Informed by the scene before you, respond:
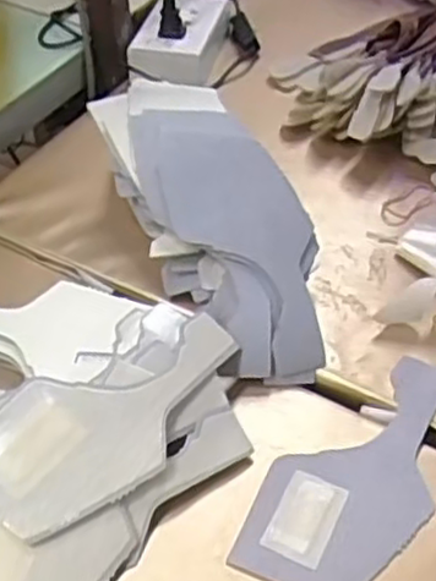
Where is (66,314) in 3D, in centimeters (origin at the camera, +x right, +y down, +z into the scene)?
(-10.1, 1.7, 55.4)

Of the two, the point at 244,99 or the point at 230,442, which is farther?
the point at 244,99

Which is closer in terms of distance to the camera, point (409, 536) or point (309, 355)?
point (409, 536)

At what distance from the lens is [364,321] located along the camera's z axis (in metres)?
0.571

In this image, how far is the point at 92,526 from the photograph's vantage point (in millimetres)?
452

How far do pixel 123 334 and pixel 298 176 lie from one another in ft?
0.774

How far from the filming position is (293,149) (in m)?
0.724

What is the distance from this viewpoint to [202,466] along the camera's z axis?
486 millimetres

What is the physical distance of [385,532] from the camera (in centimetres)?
46.5

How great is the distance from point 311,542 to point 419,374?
0.141 metres

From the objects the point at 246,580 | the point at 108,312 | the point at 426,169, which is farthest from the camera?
the point at 426,169

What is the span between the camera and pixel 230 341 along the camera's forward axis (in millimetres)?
526

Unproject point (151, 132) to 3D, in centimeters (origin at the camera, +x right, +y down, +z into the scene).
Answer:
(-4.9, -11.4, 61.0)

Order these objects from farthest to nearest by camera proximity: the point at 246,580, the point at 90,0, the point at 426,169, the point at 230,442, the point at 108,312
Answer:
the point at 90,0 > the point at 426,169 > the point at 108,312 > the point at 230,442 > the point at 246,580

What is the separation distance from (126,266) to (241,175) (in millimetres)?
112

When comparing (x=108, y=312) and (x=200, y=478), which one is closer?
(x=200, y=478)

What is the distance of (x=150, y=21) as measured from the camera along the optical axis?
0.783 m

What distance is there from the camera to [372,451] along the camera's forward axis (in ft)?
1.642

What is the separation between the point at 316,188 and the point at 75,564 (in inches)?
14.26

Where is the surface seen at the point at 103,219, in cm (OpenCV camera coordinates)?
(-9.0, -5.5, 65.8)

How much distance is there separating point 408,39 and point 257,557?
20.10 inches

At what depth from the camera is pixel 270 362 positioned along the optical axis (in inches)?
21.05

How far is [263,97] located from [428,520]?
1.456 feet
